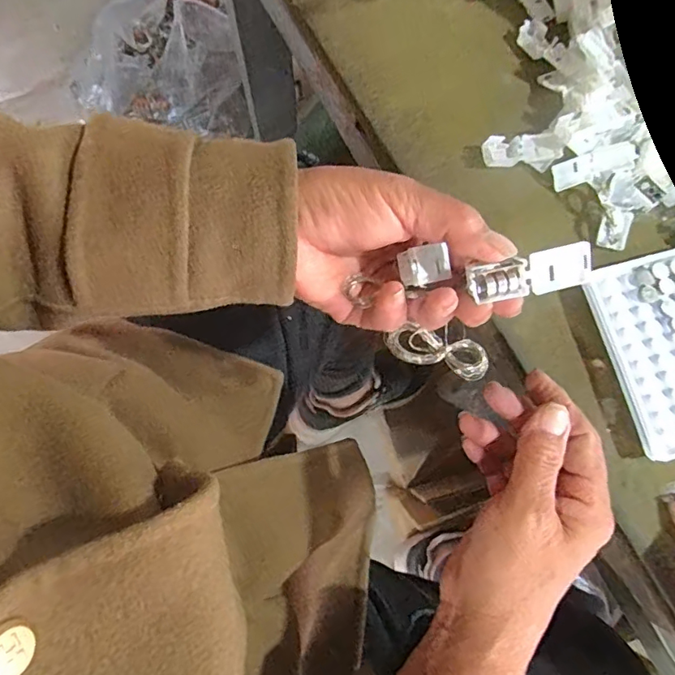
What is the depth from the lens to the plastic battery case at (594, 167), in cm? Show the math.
Edges: (552, 181), (636, 150)
Actual span across the view ≈ 6.4 cm
Apparent span = √((636 − 552)² + (181 − 150)²) = 90 px
Focal length ≈ 490 px
Depth = focal length × actual span ÷ apparent span = 490 × 6.4 ÷ 90 = 34.8 cm
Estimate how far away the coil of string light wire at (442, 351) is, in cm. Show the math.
Edges: (386, 335), (489, 366)
Actual span across the view ≈ 5.8 cm
Apparent span = √((489 − 386)² + (366 − 335)²) = 108 px
Depth = focal length × actual span ÷ apparent span = 490 × 5.8 ÷ 108 = 26.3 cm
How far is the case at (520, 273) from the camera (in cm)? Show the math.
Edges: (466, 289), (591, 261)
Actual span across the view ≈ 6.0 cm
Apparent span = √((591 − 466)² + (289 − 261)²) = 128 px
Depth = focal length × actual span ÷ apparent span = 490 × 6.0 ÷ 128 = 23.0 cm
